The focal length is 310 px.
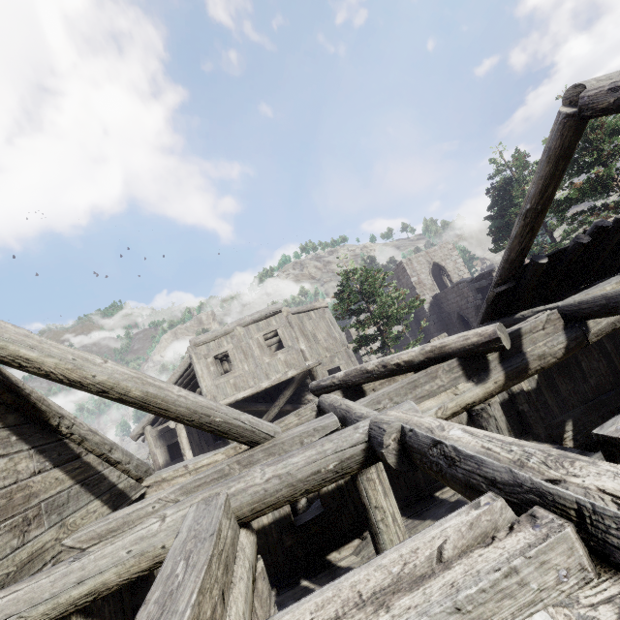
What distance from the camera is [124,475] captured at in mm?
6035

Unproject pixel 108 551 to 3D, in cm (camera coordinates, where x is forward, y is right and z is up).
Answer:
(290, -188, -226)

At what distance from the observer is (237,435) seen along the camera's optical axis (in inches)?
185

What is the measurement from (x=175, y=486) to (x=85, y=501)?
1628 millimetres

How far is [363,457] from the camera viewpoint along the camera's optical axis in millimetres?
3215

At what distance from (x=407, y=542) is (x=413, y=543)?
1.2 inches

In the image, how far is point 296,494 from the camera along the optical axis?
10.3ft

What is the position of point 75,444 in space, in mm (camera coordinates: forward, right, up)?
(5105, -3869, -2210)

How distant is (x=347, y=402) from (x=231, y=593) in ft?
10.9

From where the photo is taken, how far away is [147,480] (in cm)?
662

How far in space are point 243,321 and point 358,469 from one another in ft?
37.3

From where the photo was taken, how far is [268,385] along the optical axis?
43.7ft

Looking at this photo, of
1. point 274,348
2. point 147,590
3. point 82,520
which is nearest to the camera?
point 82,520

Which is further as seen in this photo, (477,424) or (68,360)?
(477,424)

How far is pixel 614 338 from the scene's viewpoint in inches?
340

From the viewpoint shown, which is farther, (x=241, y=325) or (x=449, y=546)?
(x=241, y=325)

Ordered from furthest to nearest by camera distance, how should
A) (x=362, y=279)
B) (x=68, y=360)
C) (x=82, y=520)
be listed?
1. (x=362, y=279)
2. (x=82, y=520)
3. (x=68, y=360)

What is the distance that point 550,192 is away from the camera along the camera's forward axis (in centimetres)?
555

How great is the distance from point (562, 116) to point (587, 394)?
23.7 feet

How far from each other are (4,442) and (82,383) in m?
1.33

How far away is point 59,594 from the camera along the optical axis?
8.99 feet

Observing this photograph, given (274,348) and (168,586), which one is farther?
(274,348)

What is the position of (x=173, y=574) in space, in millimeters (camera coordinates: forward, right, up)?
(1967, -864, -1681)
